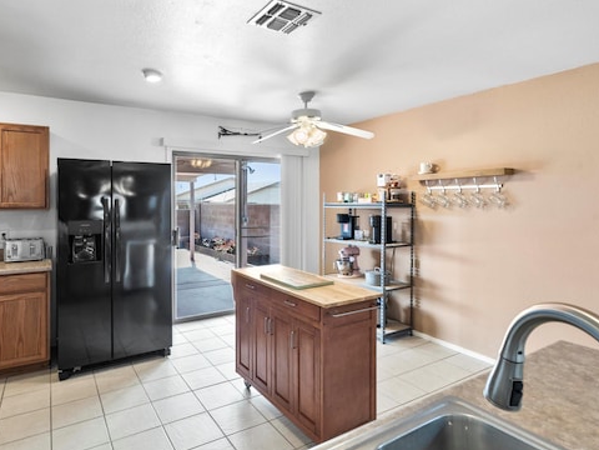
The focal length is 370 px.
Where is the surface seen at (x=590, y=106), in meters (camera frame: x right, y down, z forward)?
(2.17, -0.89, 3.01)

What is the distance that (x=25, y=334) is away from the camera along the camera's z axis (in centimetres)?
295

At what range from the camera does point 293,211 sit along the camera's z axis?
208 inches

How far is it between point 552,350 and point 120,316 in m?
3.13

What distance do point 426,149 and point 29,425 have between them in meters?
4.18

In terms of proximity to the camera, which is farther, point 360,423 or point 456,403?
point 360,423

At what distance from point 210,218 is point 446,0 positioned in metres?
3.59

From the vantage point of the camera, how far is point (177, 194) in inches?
176

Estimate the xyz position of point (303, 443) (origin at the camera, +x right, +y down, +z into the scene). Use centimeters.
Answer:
(2, 135, 236)

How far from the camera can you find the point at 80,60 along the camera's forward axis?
262 centimetres

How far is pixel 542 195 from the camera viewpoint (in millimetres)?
3271

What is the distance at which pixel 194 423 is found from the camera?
2.51 m

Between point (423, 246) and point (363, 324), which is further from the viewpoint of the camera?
point (423, 246)

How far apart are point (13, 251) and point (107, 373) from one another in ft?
4.61

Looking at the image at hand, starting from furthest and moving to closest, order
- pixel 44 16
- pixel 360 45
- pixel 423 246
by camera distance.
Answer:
1. pixel 423 246
2. pixel 360 45
3. pixel 44 16

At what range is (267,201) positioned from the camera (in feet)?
17.0

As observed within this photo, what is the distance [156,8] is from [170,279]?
94.0 inches

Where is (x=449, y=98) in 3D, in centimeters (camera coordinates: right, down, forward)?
(148, -127, 383)

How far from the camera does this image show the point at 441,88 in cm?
351

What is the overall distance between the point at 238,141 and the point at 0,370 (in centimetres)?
339

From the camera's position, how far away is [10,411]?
2.49 meters

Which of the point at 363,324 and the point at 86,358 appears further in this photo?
the point at 86,358

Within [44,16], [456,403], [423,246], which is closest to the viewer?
[456,403]
